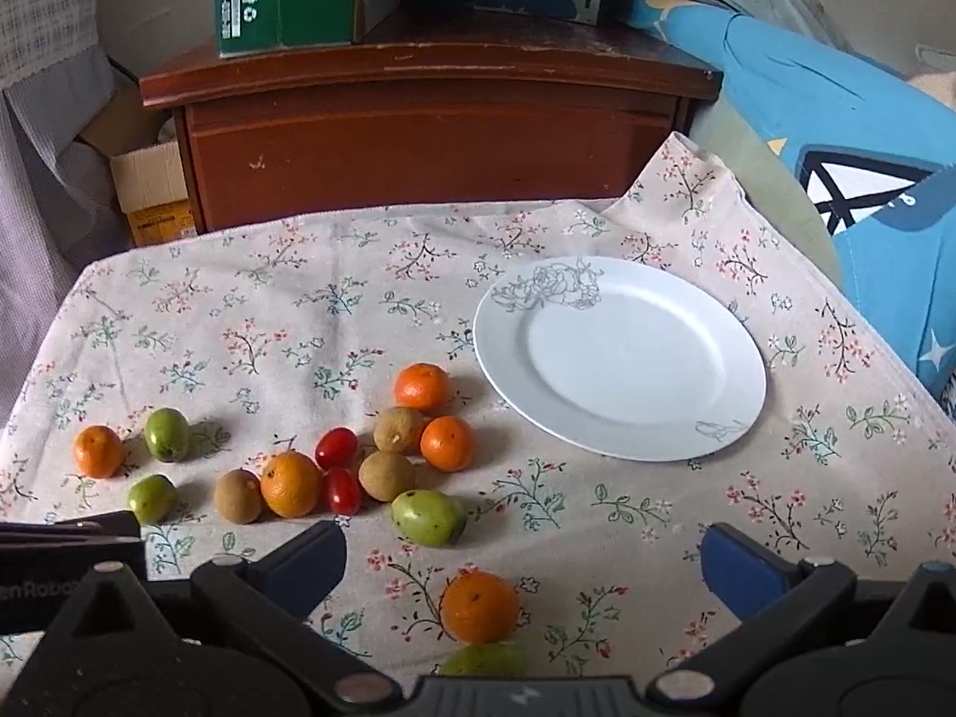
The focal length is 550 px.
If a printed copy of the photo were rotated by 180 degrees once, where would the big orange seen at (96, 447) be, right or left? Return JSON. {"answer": "right"}
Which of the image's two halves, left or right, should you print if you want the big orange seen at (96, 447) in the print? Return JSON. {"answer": "left"}
